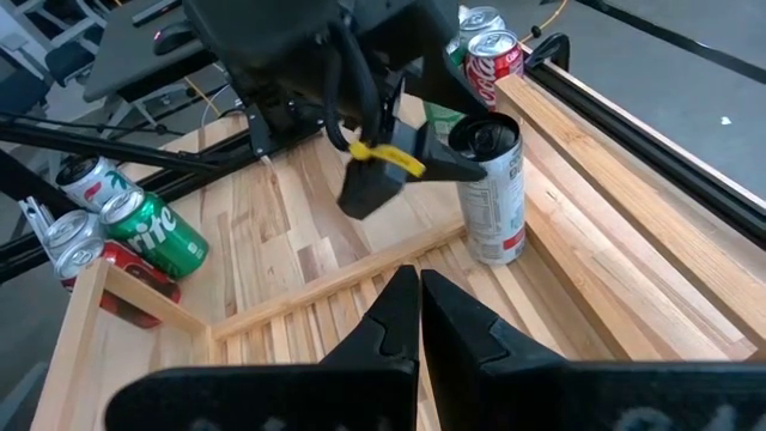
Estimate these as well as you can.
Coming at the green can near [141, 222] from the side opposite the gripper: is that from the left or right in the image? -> Left.
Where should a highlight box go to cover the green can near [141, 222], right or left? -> Left.
